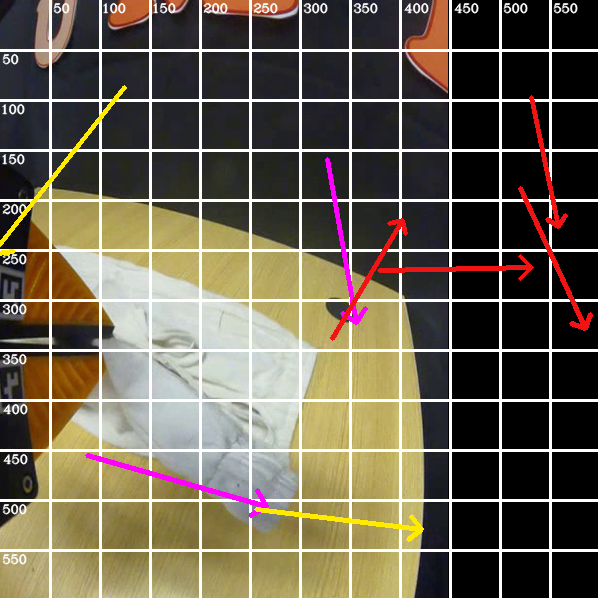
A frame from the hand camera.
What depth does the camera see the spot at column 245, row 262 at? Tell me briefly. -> It's 0.486 m away.
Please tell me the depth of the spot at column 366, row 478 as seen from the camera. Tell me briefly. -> Roughly 0.229 m.
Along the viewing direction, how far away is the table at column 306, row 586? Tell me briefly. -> That's 0.149 m.
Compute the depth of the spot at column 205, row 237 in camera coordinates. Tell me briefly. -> That's 0.535 m.
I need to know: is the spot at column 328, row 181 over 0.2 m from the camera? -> yep
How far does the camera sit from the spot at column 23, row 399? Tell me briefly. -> I'd say 0.067 m.
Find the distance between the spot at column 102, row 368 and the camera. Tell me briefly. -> Estimated at 0.127 m.
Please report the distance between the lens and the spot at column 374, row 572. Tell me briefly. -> Maybe 0.154 m.
